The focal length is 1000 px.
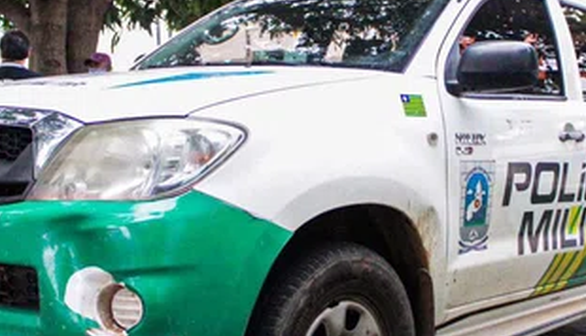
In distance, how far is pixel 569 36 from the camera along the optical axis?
15.5ft

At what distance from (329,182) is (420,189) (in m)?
0.49

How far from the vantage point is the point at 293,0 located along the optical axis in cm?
454

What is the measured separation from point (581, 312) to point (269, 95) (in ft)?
6.90

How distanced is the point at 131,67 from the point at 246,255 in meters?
2.01

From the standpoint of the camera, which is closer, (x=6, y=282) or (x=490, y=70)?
(x=6, y=282)

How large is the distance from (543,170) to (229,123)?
172cm

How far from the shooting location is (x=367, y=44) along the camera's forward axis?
394 cm

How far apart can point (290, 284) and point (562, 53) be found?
85.8 inches

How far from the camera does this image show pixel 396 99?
3.52 m

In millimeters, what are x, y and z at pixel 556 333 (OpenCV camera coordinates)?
(1614, 1013, 6062)

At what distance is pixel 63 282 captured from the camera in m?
2.81

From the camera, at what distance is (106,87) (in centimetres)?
331

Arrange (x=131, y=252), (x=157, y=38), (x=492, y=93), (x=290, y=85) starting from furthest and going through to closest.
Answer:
(x=157, y=38), (x=492, y=93), (x=290, y=85), (x=131, y=252)

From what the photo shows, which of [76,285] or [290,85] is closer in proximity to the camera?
[76,285]

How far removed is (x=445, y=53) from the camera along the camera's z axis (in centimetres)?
386

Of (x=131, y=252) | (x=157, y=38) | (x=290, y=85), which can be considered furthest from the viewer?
(x=157, y=38)

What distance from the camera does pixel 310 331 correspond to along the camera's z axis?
3142mm

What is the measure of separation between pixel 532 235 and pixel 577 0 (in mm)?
1458

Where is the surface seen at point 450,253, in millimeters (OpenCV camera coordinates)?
(586, 319, 3699)

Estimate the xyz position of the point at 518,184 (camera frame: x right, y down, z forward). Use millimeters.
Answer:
(915, 65, 4026)

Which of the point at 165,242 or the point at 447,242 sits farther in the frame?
the point at 447,242

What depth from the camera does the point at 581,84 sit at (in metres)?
4.66
